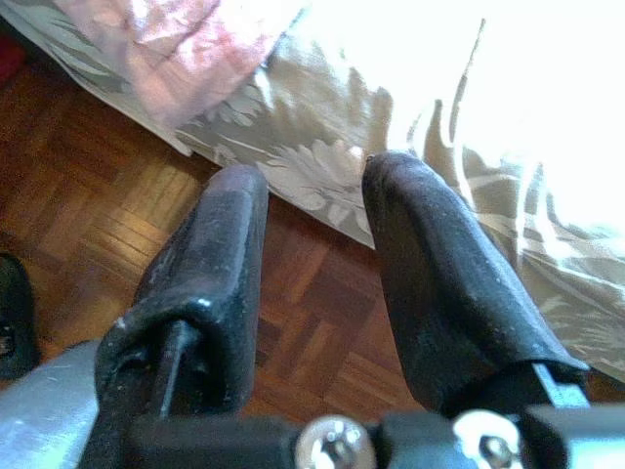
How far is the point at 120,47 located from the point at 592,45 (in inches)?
15.79

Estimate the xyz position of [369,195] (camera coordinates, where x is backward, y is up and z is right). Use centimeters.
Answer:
(-9.5, 0.8, 1.5)

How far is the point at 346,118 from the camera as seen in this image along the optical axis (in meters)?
0.33

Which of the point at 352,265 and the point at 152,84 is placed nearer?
the point at 152,84

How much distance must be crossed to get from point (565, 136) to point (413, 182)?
0.34m

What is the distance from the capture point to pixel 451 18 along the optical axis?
0.32m

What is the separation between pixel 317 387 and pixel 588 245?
1.739 ft

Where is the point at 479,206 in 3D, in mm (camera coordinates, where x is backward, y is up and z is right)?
(-356, 22, 156)

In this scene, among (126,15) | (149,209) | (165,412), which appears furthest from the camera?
(149,209)

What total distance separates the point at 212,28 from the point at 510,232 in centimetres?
31.2

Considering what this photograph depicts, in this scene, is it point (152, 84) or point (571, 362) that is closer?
point (571, 362)

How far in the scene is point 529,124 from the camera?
33.1 centimetres

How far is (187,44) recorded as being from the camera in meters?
0.30

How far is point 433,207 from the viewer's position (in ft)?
0.22

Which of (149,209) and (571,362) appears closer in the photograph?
(571,362)

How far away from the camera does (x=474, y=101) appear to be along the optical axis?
322 mm

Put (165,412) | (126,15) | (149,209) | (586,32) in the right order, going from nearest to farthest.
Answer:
(165,412) → (126,15) → (586,32) → (149,209)

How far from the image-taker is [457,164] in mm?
335

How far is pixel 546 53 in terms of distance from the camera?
0.33m

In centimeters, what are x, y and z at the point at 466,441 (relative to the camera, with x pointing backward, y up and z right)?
(-5.1, -2.8, 2.1)

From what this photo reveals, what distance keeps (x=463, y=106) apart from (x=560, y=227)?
5.88 inches

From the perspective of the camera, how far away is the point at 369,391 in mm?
748

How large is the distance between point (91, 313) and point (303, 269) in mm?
380
